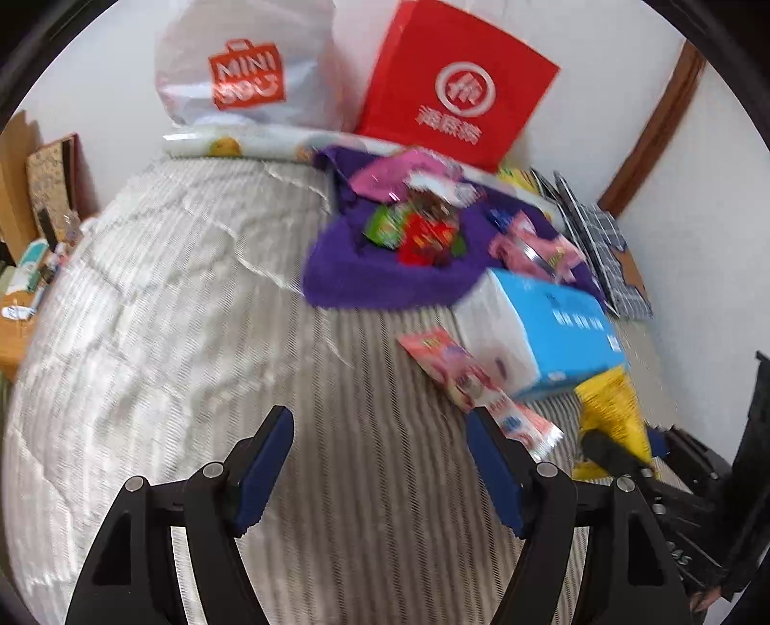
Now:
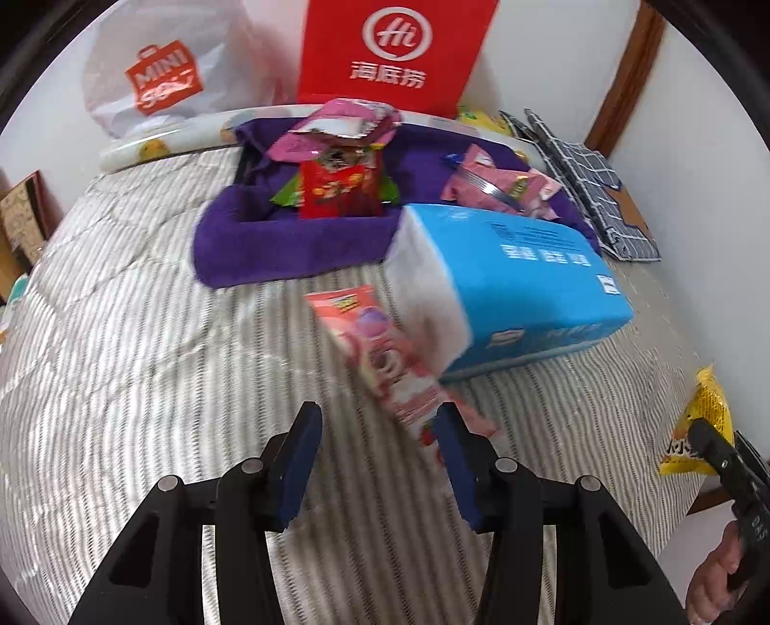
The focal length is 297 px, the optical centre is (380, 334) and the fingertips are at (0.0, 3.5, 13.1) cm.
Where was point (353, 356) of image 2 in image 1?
[443, 382]
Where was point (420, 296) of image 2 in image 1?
[496, 341]
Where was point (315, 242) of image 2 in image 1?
[417, 286]
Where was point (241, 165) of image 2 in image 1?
[335, 193]
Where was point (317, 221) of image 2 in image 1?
[419, 268]
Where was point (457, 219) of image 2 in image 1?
[526, 290]
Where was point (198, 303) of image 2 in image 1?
[305, 318]
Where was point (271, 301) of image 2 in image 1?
[371, 327]
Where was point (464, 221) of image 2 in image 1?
[531, 292]
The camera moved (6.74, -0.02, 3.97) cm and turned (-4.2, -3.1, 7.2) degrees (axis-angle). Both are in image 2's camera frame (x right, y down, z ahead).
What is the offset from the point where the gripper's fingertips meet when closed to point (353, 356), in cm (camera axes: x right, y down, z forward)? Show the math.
In image 1: (443, 382)
Lens distortion: small
Without the rotation = (443, 382) rotated by (4.2, 3.1, -7.2) degrees = (464, 351)
Disparity in x = 464 - 353 = 111 px
Pixels from centre = 464 - 380 = 84 px
Depth = (focal length * move right - pixels from centre * move ahead) / disparity = (297 * 6.74 - 84 * 3.97) / 111 = (2001.78 - 333.48) / 111 = 1668.3 / 111 = 15.0 cm
Right of the camera = (x - centre x) * depth / focal length = (353 - 380) * 15.0 / 297 = -1.4 cm
Down from the camera = (y - centre y) * depth / focal length = (356 - 334) * 15.0 / 297 = 1.1 cm
From the fingertips = (right, down, depth) - fingertips = (-1.4, 1.1, 15.0) - (0.0, 3.5, 13.1) = (-1.4, -2.4, 1.9) cm
Between the fingers? no
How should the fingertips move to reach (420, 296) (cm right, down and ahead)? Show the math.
In image 1: (496, 341)
Lens distortion: too large to triangulate
Estimated depth ~ 14.4 cm
Right of the camera = (x - centre x) * depth / focal length = (420 - 380) * 14.4 / 297 = 1.9 cm
Down from the camera = (y - centre y) * depth / focal length = (296 - 334) * 14.4 / 297 = -1.8 cm
From the fingertips = (right, down, depth) - fingertips = (1.9, -1.8, 14.4) - (0.0, 3.5, 13.1) = (1.9, -5.3, 1.3) cm
Between the fingers? no
